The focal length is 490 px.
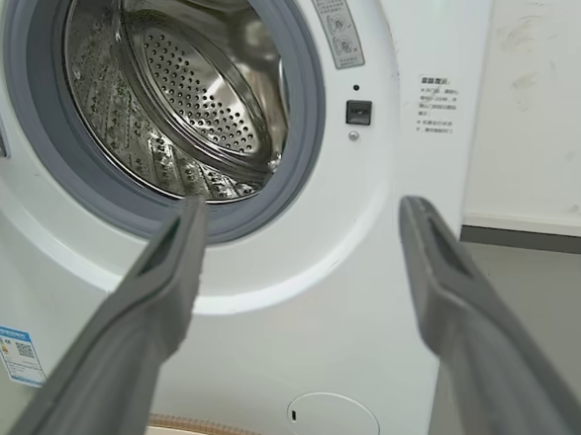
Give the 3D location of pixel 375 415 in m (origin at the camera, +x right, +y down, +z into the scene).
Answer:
(0.100, 0.234, 0.595)

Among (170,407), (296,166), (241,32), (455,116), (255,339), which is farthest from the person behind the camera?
(241,32)

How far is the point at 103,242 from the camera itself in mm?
591

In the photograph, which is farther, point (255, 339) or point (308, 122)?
point (255, 339)

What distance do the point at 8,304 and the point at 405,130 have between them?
579mm

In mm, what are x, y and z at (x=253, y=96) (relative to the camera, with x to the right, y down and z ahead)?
(-66, -216, 851)

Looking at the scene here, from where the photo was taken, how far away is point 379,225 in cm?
46.2

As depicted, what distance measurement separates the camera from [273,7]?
403 millimetres

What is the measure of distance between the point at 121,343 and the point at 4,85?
550 millimetres

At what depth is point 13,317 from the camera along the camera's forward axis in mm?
683

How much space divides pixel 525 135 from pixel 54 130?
0.84 metres

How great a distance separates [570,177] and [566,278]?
0.20m

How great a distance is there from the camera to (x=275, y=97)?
2.750ft

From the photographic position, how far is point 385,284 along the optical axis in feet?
1.62

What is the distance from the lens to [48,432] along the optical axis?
65 mm

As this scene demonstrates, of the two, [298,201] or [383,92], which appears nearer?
[383,92]

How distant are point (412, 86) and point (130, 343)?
0.35 meters

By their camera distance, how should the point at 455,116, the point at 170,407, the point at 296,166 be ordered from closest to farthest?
the point at 455,116
the point at 296,166
the point at 170,407

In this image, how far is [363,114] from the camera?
43.1 cm

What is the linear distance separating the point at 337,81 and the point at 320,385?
36.0 cm

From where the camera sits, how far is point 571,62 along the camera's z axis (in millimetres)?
874

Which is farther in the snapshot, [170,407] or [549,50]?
[549,50]

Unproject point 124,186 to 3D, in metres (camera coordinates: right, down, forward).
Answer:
(-0.207, -0.040, 0.605)
